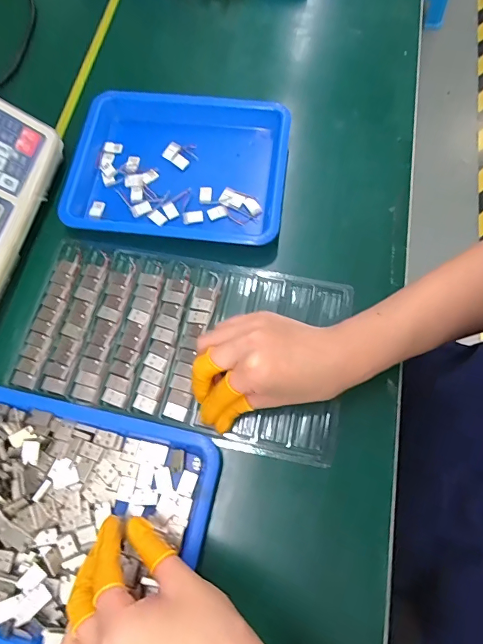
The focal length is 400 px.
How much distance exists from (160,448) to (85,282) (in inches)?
6.82

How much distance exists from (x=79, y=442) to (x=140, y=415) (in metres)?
0.05

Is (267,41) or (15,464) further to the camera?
(267,41)

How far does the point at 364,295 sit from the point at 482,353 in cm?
13.9

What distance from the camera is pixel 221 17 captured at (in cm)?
53.2

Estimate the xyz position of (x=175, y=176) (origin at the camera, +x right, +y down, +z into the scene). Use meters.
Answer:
(-0.071, -0.156, 0.431)

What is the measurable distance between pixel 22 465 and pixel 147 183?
291mm

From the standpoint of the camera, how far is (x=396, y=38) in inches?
19.15

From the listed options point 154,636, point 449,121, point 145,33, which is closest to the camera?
point 154,636

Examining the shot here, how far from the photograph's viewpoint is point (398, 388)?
0.35m

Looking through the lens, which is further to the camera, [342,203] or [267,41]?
[267,41]

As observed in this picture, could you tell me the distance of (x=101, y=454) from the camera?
0.33m

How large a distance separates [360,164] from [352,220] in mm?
67

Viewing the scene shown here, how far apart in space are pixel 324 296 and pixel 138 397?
0.19 m

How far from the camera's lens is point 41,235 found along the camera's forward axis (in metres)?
0.40

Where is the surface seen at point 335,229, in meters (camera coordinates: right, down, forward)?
(0.100, -0.098, 0.429)

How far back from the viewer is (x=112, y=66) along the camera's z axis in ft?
1.90

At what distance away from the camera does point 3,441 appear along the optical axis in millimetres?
323

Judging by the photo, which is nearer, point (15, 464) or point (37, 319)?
point (15, 464)

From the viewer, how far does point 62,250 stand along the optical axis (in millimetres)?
401

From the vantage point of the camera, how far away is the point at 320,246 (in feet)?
1.41

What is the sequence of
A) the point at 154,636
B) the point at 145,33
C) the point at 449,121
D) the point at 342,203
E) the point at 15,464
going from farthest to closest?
1. the point at 449,121
2. the point at 145,33
3. the point at 342,203
4. the point at 15,464
5. the point at 154,636

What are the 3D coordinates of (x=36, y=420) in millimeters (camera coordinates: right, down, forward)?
(-168, 81, 330)
